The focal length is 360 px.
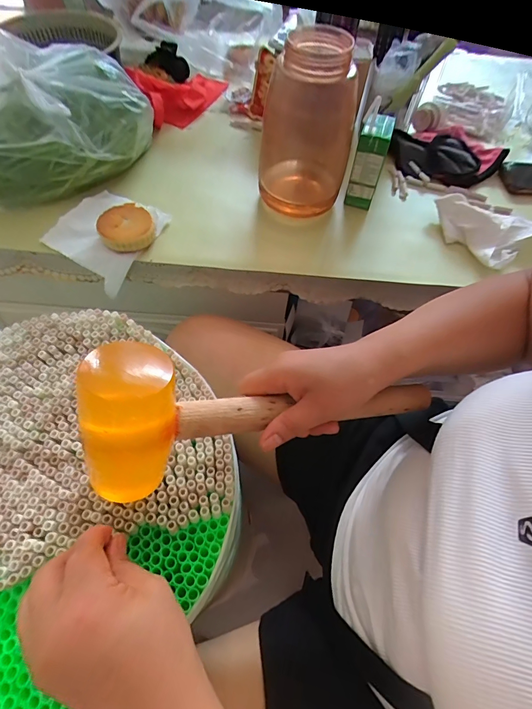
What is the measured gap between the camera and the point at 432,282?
500 millimetres

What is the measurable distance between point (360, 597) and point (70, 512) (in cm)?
25.5

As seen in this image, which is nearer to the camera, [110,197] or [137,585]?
[137,585]

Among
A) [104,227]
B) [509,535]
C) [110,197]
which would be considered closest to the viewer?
[509,535]

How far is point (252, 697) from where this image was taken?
0.983 ft

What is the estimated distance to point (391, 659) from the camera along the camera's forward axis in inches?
10.88

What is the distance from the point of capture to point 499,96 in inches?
33.45

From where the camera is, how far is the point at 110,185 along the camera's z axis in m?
0.623

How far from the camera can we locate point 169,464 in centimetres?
31.6

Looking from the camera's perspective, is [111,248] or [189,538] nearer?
[189,538]

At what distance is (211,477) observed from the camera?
0.315m

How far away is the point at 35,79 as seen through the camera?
0.479 m

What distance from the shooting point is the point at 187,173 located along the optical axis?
1.937ft

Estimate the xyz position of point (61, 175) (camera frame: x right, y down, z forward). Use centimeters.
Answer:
(-29.3, -25.5, 51.4)

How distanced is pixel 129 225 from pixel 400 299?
15.49 inches

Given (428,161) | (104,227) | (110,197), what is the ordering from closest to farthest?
(104,227) < (110,197) < (428,161)

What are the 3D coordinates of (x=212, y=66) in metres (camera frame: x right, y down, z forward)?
(-0.110, -0.593, 0.739)

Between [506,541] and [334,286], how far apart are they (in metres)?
0.370

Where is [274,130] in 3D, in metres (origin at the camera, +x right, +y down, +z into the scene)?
(0.011, -0.296, 0.475)

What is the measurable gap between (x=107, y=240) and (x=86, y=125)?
0.550ft

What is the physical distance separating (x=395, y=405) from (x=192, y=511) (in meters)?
0.208

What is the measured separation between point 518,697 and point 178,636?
0.181 m

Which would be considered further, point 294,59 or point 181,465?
point 294,59
